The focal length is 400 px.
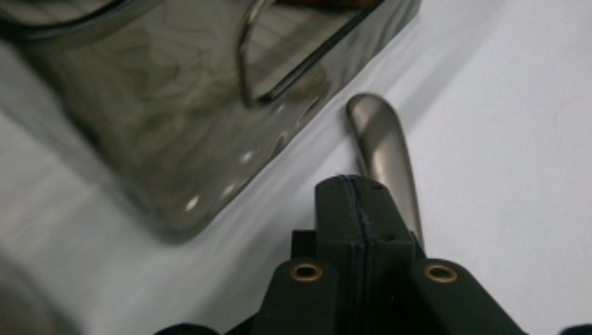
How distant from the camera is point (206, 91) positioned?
8.6cm

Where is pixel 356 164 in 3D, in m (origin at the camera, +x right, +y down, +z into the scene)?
(0.021, -0.001, 0.136)

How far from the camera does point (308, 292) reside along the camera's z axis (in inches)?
2.52

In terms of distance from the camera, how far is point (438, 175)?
0.440 ft

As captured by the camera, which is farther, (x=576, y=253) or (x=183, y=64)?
(x=576, y=253)

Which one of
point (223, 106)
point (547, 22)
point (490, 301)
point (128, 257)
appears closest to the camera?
point (490, 301)

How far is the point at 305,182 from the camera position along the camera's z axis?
0.132 meters

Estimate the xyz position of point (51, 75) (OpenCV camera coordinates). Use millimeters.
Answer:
(-37, -14, 63)

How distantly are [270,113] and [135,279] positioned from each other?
6.2cm

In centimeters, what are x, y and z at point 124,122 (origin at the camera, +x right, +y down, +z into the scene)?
(-3.2, -0.8, 7.5)

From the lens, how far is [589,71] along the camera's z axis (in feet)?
0.533

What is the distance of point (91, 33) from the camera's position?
5.8 centimetres

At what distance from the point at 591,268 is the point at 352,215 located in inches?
3.47

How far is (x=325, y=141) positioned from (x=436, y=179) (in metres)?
0.041

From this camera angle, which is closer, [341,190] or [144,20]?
[144,20]

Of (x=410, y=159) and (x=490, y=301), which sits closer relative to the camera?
(x=490, y=301)

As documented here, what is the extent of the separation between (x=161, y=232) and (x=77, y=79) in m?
0.061

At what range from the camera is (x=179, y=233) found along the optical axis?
0.376ft

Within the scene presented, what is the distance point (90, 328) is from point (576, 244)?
0.483 feet

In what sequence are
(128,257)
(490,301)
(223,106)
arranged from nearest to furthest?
(490,301)
(223,106)
(128,257)

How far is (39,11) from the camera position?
0.172m

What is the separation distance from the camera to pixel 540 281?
114 mm

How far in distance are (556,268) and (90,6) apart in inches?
8.09
